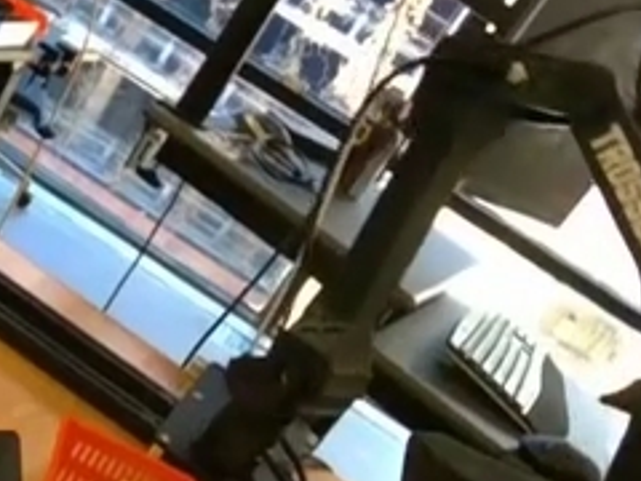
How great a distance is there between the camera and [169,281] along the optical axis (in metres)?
3.286

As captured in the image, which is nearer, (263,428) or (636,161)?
(636,161)

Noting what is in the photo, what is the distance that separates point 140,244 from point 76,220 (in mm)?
276

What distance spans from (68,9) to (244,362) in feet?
10.391

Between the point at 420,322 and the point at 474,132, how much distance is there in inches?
24.95

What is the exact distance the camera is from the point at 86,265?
2.953m

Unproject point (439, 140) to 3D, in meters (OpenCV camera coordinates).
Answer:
(0.083, -0.073, 0.687)

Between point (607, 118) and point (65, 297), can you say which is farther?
point (65, 297)

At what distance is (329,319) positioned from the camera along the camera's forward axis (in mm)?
712

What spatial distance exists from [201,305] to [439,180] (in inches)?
103.73

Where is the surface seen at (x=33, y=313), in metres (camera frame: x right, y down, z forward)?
(-0.265, 0.066, 0.767)

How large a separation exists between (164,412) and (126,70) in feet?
9.419

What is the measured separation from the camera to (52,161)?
11.249 feet

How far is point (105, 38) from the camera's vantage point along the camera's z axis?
3525 millimetres

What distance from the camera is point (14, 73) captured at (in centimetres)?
235.0

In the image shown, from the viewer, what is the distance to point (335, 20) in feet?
10.756

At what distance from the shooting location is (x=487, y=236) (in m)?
3.576

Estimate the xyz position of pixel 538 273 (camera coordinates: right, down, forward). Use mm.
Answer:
(800, 138, 3558)

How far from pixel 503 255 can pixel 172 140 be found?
8.188 ft

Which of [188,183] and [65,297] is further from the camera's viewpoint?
[188,183]

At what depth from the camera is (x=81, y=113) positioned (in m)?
3.441

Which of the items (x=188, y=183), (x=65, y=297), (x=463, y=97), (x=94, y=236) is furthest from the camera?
(x=94, y=236)

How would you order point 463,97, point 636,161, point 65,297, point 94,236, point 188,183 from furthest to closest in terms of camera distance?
point 94,236, point 188,183, point 65,297, point 463,97, point 636,161
